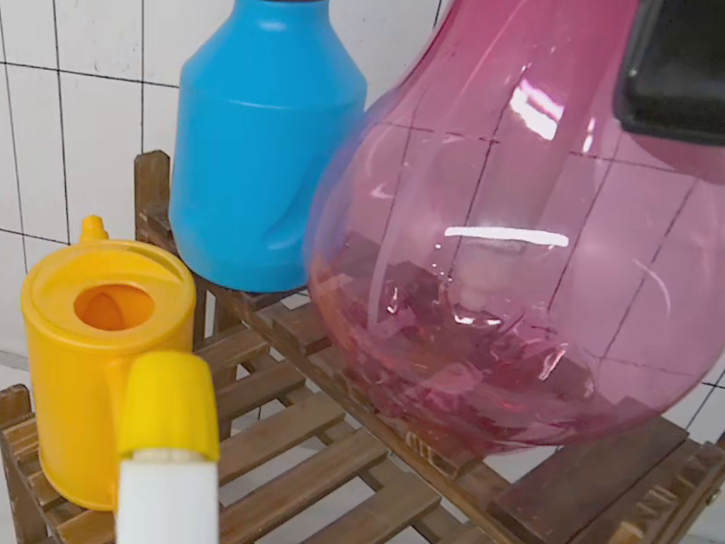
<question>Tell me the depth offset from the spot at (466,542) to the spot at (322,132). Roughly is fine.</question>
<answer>Roughly -0.09 m</answer>
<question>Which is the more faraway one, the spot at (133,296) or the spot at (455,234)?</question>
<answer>The spot at (133,296)</answer>
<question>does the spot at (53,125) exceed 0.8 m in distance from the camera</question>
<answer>No</answer>
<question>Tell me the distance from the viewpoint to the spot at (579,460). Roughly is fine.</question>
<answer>Roughly 0.28 m</answer>
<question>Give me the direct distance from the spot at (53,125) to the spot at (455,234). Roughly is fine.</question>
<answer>Roughly 0.45 m</answer>
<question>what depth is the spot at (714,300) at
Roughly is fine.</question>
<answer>Roughly 0.24 m</answer>
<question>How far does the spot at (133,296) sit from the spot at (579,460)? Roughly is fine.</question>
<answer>Roughly 0.21 m</answer>
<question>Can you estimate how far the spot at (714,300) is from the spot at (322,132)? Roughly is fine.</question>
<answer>Roughly 0.15 m</answer>
